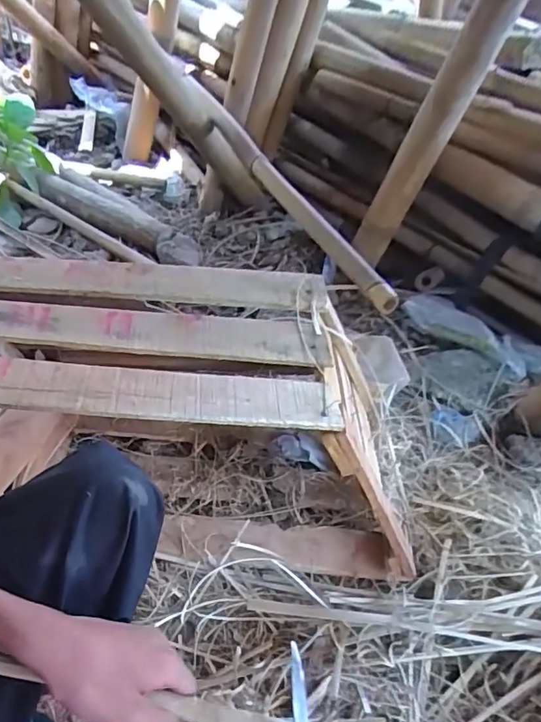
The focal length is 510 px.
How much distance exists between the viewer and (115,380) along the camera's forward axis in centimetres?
56.1

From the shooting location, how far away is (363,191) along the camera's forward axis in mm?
1617

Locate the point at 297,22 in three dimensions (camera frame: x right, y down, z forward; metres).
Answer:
(0.024, -0.774, 1.449)

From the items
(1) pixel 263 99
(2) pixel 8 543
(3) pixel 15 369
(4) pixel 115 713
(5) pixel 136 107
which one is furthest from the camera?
(5) pixel 136 107

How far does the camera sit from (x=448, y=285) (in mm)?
1496

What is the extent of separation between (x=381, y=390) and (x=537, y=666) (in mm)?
466

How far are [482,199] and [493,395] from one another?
44.2 centimetres

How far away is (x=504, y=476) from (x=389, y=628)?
434mm

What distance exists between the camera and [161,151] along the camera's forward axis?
72.28 inches

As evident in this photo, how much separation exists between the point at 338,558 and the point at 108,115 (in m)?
1.649

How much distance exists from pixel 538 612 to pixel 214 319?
0.620 metres

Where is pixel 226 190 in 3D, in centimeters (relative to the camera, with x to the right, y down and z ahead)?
(-15.3, -44.5, 153.3)

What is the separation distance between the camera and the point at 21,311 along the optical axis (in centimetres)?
63.1

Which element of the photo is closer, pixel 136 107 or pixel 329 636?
pixel 329 636

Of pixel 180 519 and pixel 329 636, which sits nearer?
pixel 329 636

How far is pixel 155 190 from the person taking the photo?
157.5 centimetres

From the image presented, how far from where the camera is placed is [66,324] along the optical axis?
0.628 metres

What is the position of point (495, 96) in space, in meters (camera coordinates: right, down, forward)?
(0.434, -0.525, 1.367)

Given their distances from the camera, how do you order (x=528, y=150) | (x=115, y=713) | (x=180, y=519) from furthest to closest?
(x=528, y=150), (x=180, y=519), (x=115, y=713)

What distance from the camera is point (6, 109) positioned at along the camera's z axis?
135.1cm

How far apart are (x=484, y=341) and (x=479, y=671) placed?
73.9 cm

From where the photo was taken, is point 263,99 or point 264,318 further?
point 263,99

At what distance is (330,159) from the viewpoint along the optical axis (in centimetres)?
165.0
